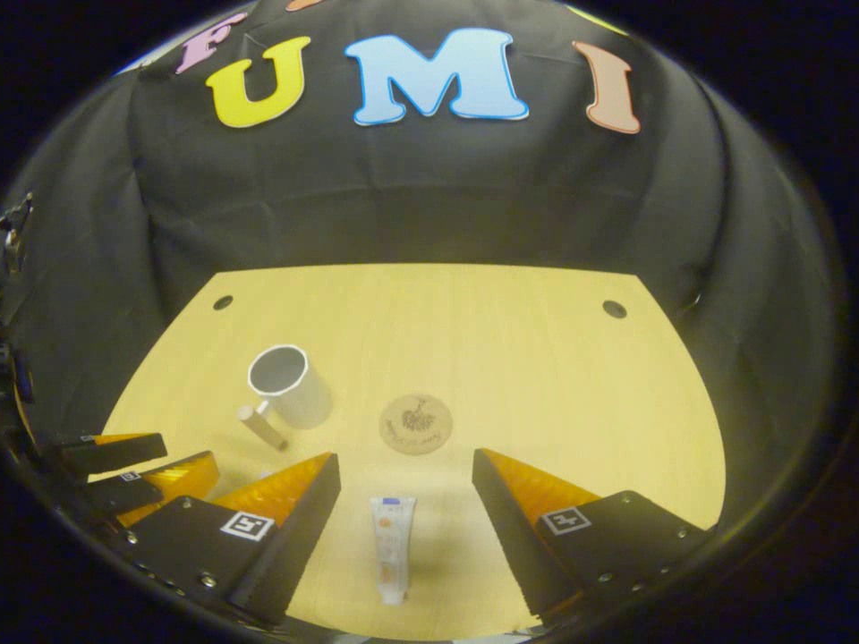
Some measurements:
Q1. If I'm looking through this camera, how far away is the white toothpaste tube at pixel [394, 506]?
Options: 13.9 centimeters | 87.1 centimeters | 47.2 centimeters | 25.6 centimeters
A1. 25.6 centimeters

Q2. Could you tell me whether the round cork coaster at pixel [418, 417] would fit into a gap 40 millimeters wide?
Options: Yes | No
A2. No

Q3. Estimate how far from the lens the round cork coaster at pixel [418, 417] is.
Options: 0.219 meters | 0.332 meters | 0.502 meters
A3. 0.332 meters

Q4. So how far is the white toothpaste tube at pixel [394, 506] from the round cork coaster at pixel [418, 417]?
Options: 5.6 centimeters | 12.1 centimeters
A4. 12.1 centimeters

